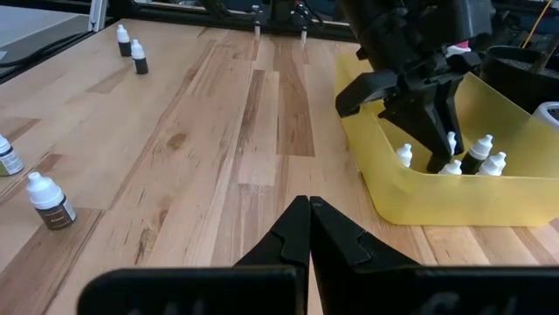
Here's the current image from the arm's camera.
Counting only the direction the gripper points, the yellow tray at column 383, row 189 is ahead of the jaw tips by 11.9 cm.
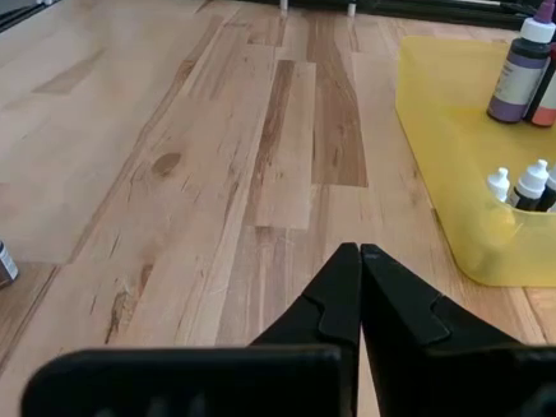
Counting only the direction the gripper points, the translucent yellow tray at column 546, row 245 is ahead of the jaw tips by 10.6 cm.
